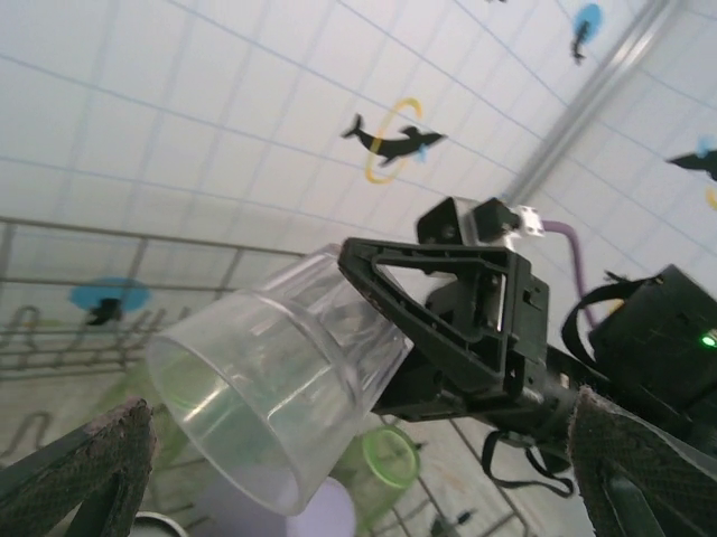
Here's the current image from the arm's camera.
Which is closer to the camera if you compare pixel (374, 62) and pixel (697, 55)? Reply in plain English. Pixel (374, 62) is nearer the lens.
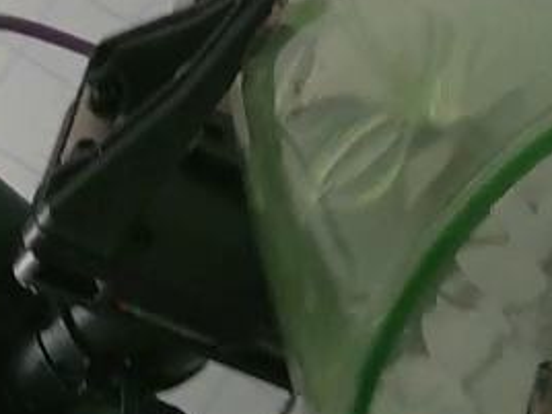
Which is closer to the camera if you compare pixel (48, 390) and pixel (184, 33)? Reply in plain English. Pixel (184, 33) is nearer the lens.
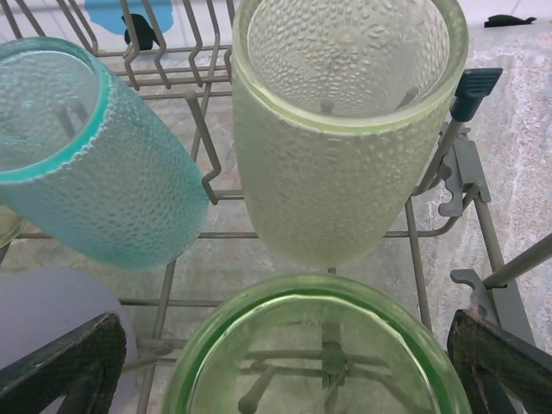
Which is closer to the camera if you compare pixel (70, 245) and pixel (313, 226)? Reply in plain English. Pixel (313, 226) is nearer the lens.
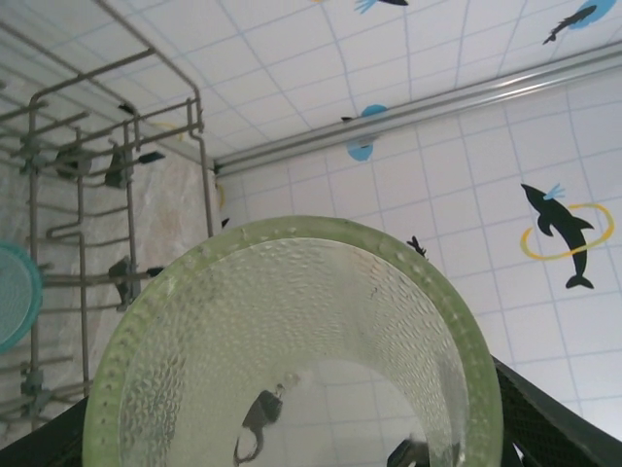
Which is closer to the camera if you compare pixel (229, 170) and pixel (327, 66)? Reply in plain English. Pixel (327, 66) is nearer the lens.
